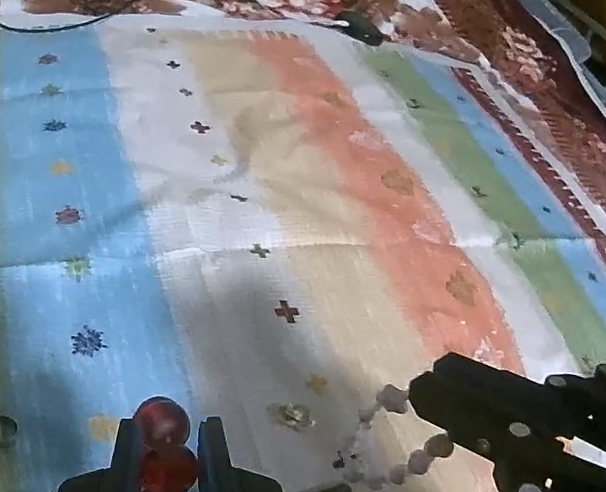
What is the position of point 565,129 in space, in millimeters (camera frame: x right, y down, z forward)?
(540, -242, 936)

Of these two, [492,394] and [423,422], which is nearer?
[492,394]

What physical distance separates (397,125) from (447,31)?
461mm

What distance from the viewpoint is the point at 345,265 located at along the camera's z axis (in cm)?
43.5

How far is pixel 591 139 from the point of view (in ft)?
3.115

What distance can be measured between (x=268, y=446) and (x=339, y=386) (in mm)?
71

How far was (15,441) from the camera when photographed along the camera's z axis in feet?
0.806

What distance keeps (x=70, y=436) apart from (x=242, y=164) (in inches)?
11.56

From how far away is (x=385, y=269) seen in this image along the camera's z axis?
453 mm

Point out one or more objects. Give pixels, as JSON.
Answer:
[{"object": "pale bead bracelet", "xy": [378, 454]}]

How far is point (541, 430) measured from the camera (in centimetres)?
14.4

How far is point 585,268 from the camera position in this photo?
616mm

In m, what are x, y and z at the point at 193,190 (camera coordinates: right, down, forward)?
(-0.091, -0.047, 0.431)

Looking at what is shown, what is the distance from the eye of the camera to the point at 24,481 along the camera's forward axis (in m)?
0.233

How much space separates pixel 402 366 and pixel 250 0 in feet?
2.044

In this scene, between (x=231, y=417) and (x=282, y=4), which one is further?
(x=282, y=4)

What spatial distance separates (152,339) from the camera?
32.6 cm

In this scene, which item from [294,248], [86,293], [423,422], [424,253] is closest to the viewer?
[86,293]
